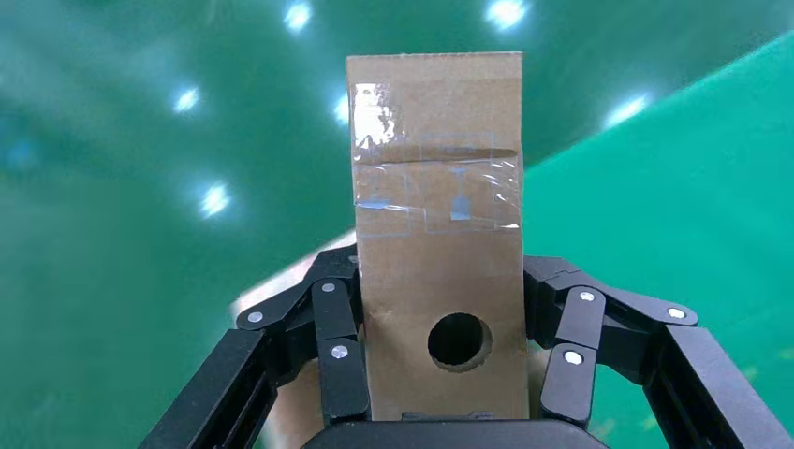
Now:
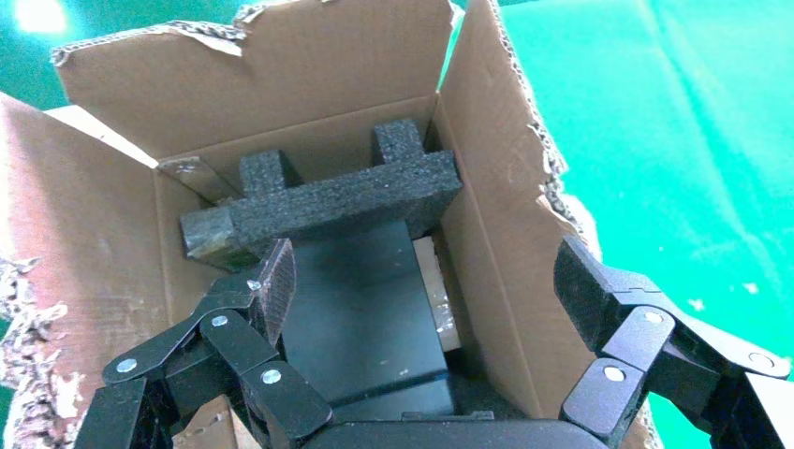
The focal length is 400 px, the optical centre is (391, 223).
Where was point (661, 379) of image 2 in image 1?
on the gripper
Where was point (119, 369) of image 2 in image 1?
on the gripper
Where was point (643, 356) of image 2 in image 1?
on the gripper
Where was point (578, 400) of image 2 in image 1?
on the gripper
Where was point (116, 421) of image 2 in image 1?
on the gripper
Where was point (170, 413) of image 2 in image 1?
on the gripper
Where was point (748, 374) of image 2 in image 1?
on the gripper
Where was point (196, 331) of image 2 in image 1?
on the gripper
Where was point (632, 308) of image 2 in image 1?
on the gripper
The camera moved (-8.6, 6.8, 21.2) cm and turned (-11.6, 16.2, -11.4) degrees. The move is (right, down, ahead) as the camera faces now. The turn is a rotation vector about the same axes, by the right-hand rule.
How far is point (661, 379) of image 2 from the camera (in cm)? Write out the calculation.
In image 1: it moves with the camera, so can't triangulate
Depth by eye ≈ 10.2 cm
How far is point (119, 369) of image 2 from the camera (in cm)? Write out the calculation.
In image 1: it moves with the camera, so can't triangulate
Depth by eye ≈ 9.2 cm
